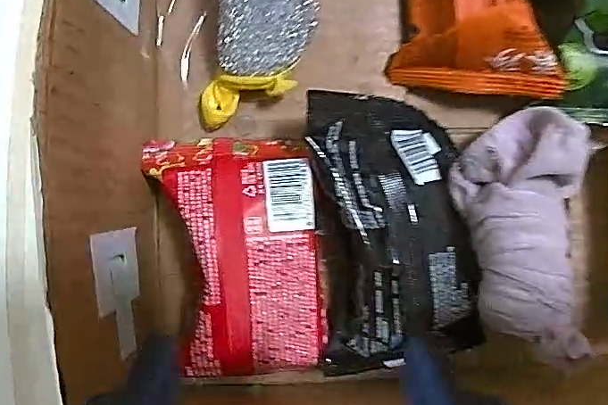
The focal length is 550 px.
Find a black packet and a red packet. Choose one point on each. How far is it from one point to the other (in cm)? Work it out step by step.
Black packet: pixel (388, 220), depth: about 21.8 cm
Red packet: pixel (254, 256), depth: about 21.5 cm
Difference across the image: about 5.6 cm
Depth difference = 21.8 - 21.5 = 0.3 cm
Straight-line distance = sqrt(difference across the image^2 + depth difference^2) = sqrt(5.6^2 + 0.3^2) = 5.6 cm
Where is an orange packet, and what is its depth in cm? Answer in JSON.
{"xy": [473, 6], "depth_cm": 21.2}
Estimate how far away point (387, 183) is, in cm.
22.1
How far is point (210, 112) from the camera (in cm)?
24.1
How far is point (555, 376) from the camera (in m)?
0.223
